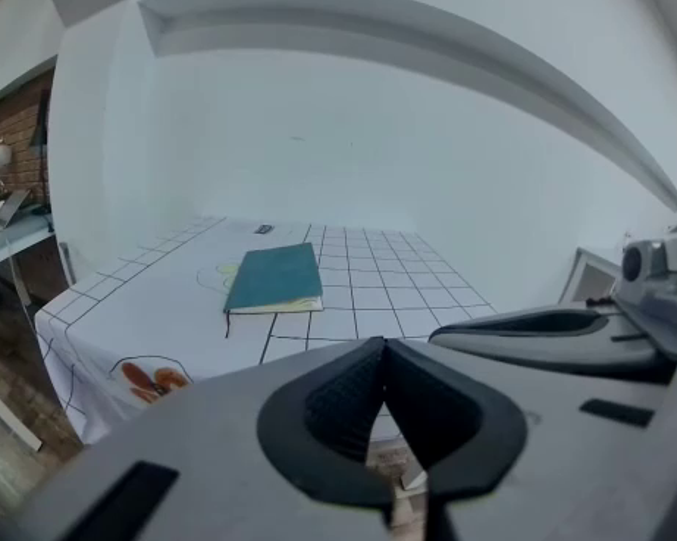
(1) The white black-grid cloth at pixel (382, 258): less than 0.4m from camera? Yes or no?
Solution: no
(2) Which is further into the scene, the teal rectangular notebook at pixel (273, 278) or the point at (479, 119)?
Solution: The point at (479, 119) is further away.
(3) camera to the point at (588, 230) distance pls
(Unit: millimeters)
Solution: Depth: 806mm.
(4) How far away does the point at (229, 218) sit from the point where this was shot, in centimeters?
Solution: That's 74.5cm.
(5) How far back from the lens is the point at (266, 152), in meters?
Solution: Its depth is about 0.658m.
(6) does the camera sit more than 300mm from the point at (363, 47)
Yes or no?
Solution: yes
